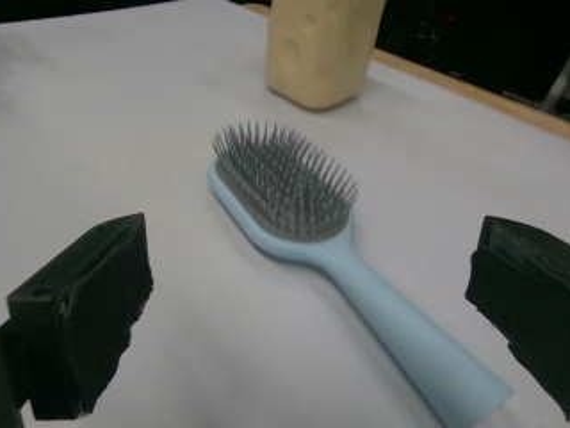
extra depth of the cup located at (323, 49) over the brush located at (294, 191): 94 mm.
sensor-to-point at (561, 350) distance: 69 mm.
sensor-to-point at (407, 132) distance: 365 mm.
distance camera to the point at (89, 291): 65 mm.
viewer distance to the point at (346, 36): 336 mm.
